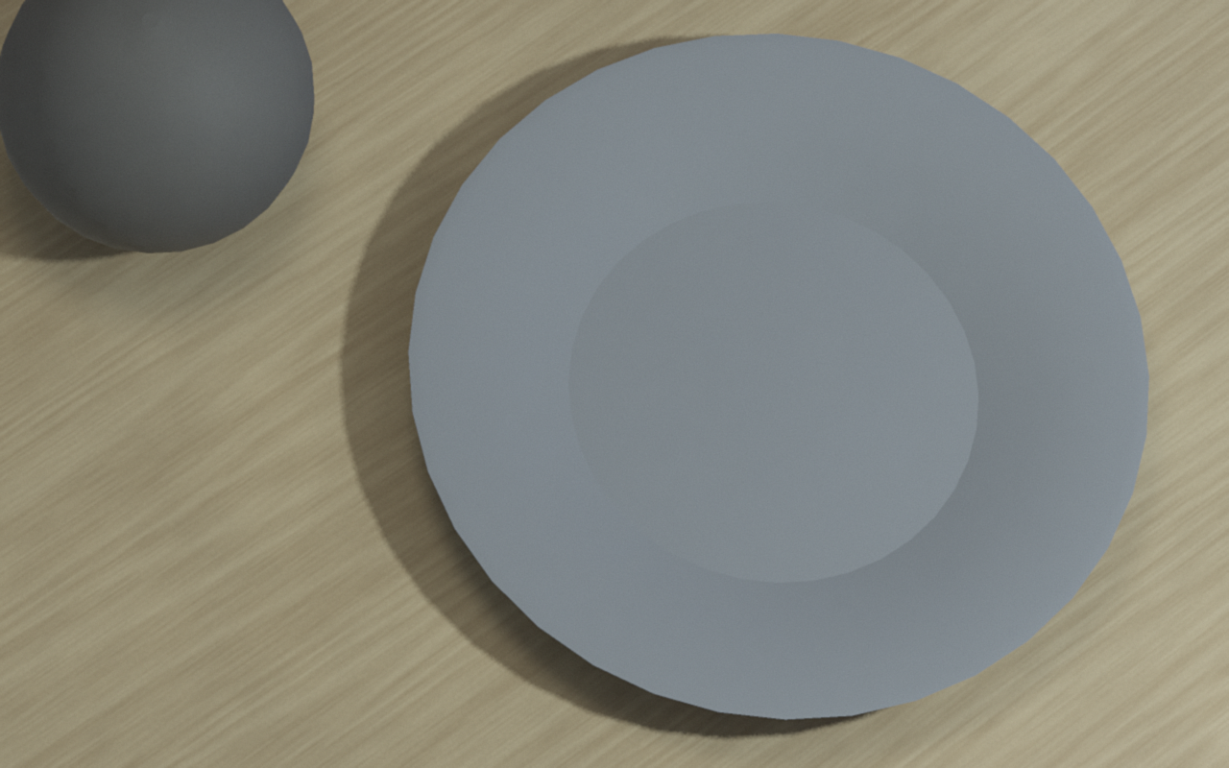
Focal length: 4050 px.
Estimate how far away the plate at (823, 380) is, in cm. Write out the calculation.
Real size ≈ 15.6 cm
Endpoints: (411, 333), (1147, 418)
Apparent size = √((1147 - 411)² + (418 - 333)²) = 741 px
Depth = focal length · real size / apparent size = 4050 · 15.6 / 741 = 85.3 cm
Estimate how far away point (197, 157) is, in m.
0.82
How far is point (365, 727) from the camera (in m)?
0.84
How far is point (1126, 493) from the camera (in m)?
0.85
